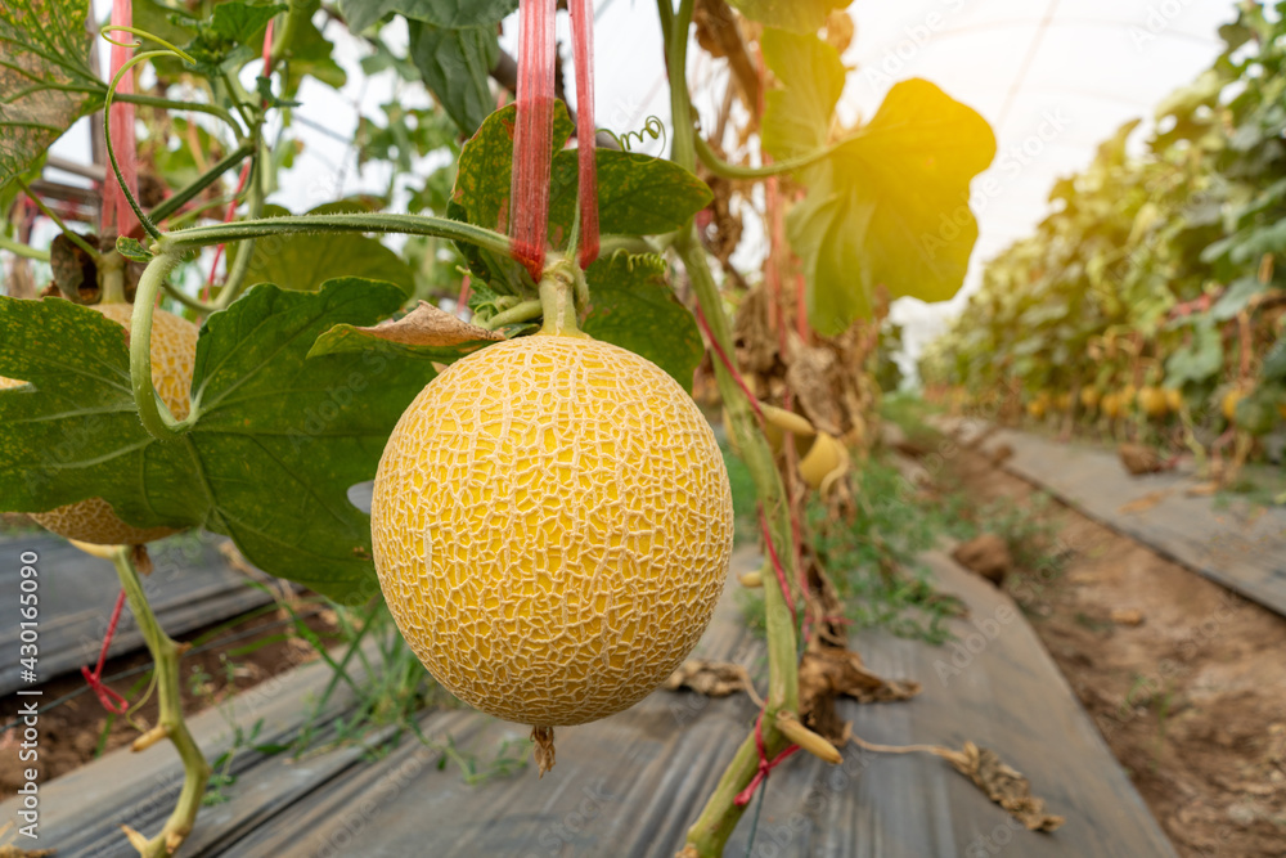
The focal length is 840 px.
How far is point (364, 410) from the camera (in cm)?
27.2
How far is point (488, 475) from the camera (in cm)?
22.4
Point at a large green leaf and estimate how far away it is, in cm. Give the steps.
Pixel: (873, 185)
Edge pixels: (812, 36), (922, 299)
Span in pixels = √((922 − 812)² + (299 − 36)²) = 285 px
Actual span ≈ 15.0 cm
Distance from the camera = focal length × actual span / span in pixels = 840 × 15.0 / 285 = 44.2 cm
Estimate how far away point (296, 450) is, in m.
0.276
